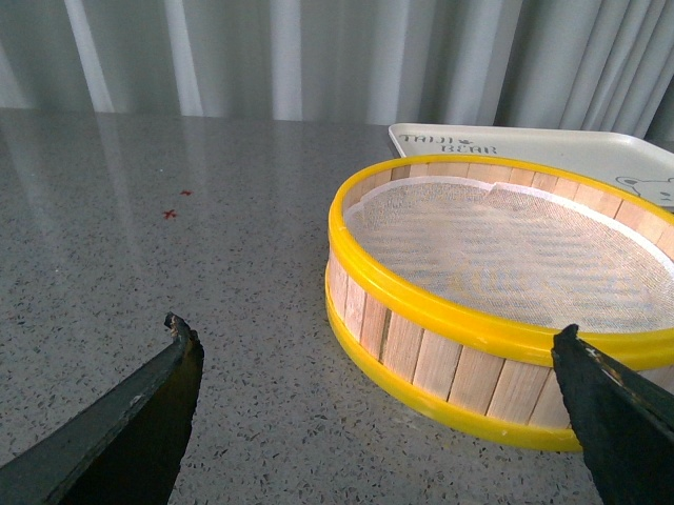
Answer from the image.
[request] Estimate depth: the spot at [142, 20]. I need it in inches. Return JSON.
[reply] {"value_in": 24.1}
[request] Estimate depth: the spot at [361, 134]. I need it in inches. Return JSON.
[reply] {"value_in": 24.9}
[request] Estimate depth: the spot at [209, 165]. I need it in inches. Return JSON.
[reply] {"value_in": 19.2}
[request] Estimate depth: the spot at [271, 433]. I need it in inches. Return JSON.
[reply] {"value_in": 7.7}
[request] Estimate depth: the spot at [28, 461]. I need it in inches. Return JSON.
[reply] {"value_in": 2.4}
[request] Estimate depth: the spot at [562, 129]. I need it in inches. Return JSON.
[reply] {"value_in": 27.2}
